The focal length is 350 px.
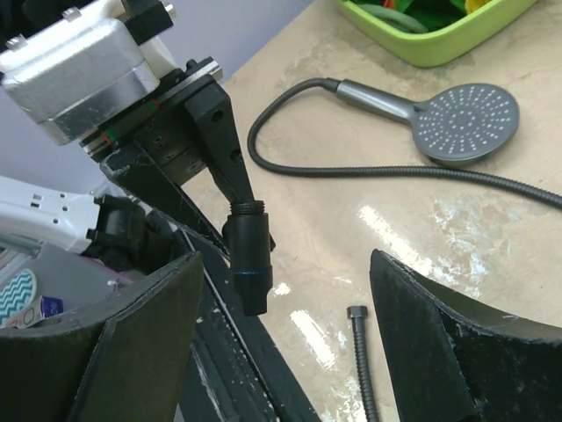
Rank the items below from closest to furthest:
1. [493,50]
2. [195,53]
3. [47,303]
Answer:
[493,50]
[47,303]
[195,53]

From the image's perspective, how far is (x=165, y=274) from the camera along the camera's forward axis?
4.37 inches

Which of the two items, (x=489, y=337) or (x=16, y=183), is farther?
(x=16, y=183)

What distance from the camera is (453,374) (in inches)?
2.91

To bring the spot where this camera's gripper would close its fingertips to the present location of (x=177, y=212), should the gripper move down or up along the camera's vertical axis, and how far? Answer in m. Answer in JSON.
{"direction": "up", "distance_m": 0.020}

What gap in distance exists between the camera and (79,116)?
0.371 ft

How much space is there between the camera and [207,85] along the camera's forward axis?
0.559ft

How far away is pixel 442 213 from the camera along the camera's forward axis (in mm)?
414

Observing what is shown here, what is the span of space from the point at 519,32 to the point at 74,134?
574 mm

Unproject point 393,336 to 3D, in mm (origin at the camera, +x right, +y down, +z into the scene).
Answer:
(35, 40, 114)

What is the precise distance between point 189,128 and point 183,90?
0.029m

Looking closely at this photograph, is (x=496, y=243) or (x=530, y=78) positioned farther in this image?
(x=530, y=78)

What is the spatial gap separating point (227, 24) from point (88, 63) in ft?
2.077

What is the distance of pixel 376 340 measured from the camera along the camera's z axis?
0.386 m

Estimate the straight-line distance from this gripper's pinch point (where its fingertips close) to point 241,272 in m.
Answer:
0.051

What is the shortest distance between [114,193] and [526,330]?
2.446ft

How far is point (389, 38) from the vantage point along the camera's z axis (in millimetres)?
482

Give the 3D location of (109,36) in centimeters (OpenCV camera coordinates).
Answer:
(-5.6, -5.6, 10.7)

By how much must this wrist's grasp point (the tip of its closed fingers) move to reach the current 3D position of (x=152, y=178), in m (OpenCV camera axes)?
(-0.067, -0.037, 0.025)

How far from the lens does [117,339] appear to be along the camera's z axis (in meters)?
0.076

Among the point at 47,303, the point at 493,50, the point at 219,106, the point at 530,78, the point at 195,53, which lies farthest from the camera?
the point at 195,53

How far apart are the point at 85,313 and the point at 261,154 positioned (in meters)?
0.510

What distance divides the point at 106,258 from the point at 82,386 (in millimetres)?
426

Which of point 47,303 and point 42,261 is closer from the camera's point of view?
point 47,303

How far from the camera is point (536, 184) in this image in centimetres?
38.4

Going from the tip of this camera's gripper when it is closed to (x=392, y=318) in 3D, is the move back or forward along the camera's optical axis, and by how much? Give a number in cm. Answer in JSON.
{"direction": "back", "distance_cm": 3.4}

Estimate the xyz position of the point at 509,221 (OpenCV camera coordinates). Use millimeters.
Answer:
(246, 6, 379)
